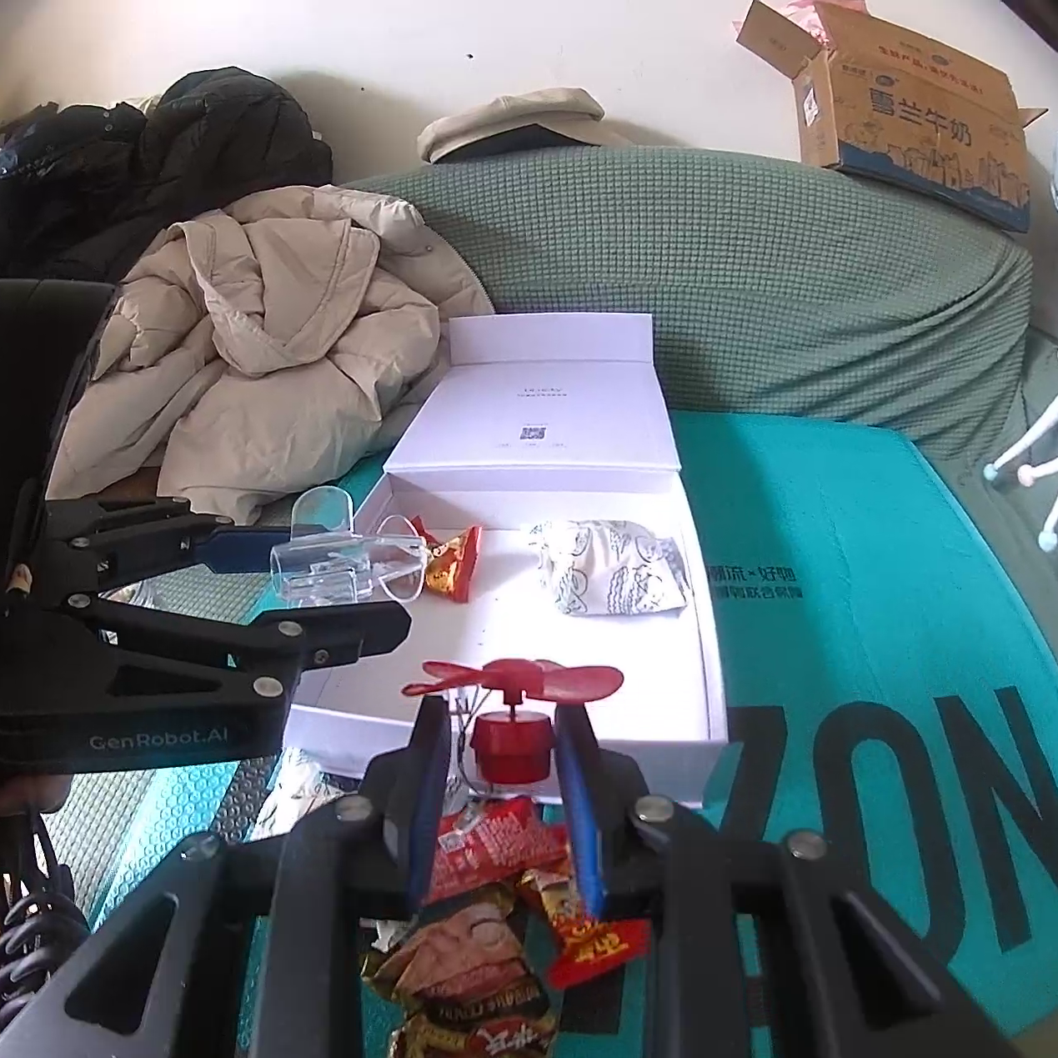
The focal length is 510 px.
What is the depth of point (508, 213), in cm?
46.9
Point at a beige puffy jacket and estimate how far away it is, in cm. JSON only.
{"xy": [270, 344], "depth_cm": 42.6}
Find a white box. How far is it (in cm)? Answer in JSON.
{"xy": [544, 419], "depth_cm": 40.5}
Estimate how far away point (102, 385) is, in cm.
36.6
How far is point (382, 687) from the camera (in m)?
0.295
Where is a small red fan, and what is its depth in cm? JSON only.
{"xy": [511, 743], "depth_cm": 10.8}
